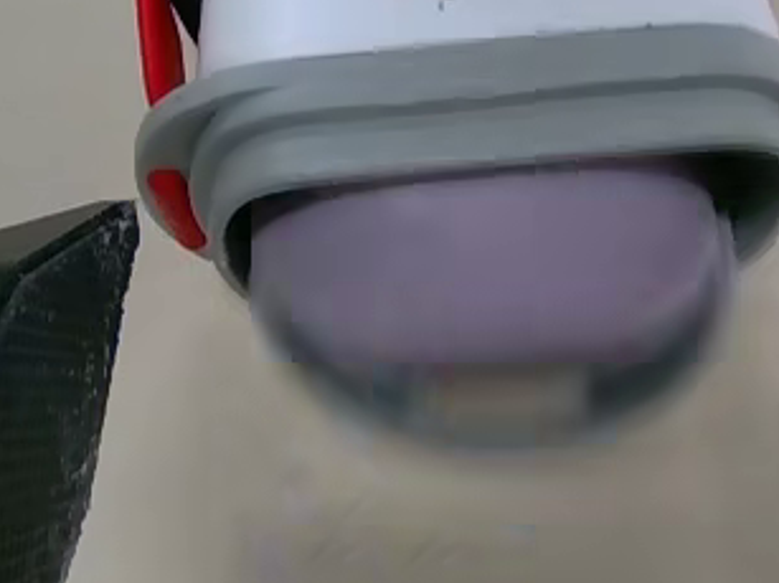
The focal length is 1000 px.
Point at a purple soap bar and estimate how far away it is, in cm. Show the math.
Pixel: (551, 267)
Edge pixels: (249, 290), (730, 261)
Size in pixels = √((730 - 249)² + (290 - 261)²) = 482 px
Real size ≈ 4.7 cm
Depth = focal length · real size / size in pixels = 1000 · 4.7 / 482 = 9.8 cm
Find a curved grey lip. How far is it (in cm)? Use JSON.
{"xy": [257, 133], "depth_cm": 9.7}
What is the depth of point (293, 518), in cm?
11.5
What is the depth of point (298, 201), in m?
0.10
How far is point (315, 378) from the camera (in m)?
0.10
